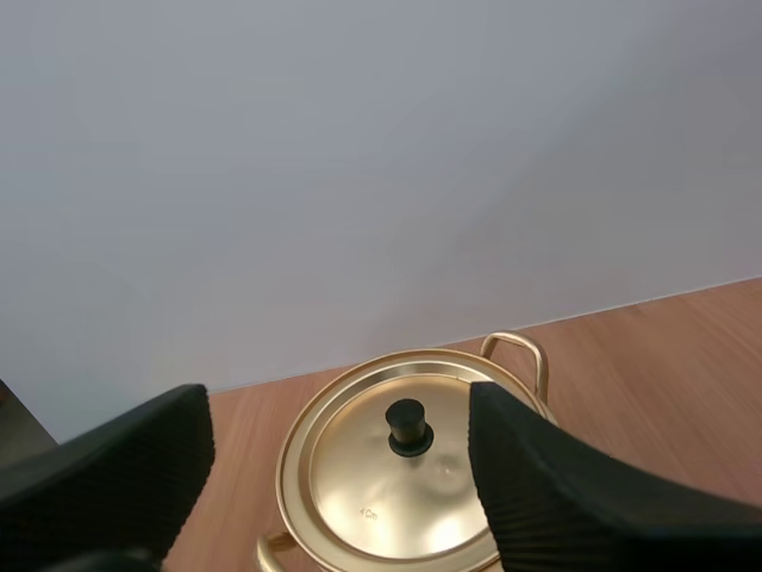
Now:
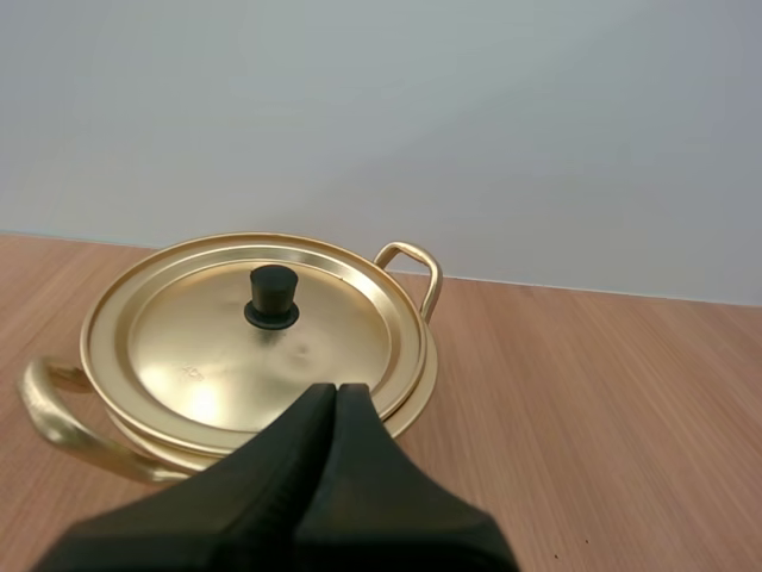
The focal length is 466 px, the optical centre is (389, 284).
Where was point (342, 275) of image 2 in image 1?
[457, 375]
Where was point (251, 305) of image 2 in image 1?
[393, 437]
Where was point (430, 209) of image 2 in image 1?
[514, 269]
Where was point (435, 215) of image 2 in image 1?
[520, 272]
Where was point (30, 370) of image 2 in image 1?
[259, 547]
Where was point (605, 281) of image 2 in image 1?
[717, 274]
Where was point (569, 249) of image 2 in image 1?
[666, 257]
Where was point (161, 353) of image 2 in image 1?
[338, 499]
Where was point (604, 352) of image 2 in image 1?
[739, 357]
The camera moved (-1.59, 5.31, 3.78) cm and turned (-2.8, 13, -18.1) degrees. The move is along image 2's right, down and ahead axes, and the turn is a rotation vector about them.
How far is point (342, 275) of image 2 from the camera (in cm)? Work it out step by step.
Same point in image 1: (457, 375)
Lens distortion: small
Without the rotation = (457, 375) rotated by (2.8, -13, 18.1) degrees = (325, 352)
Shift in y = 352 − 275 = 77 px
Pixels from centre = 352 − 284 = 68 px
Depth = (focal length × move down − pixels from centre × move ahead) / shift = (466 × 5.31 − 68 × 3.78) / 77 = (2474.46 − 257.04) / 77 = 2217.42 / 77 = 28.8 cm
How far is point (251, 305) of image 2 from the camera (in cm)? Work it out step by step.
Same point in image 1: (393, 437)
Lens distortion: small
Without the rotation = (393, 437) rotated by (2.8, -13, 18.1) degrees = (242, 394)
Shift in y = 394 − 305 = 89 px
Pixels from centre = 394 − 284 = 110 px
Depth = (focal length × move down − pixels from centre × move ahead) / shift = (466 × 5.31 − 110 × 3.78) / 89 = (2474.46 − 415.8) / 89 = 2058.66 / 89 = 23.1 cm
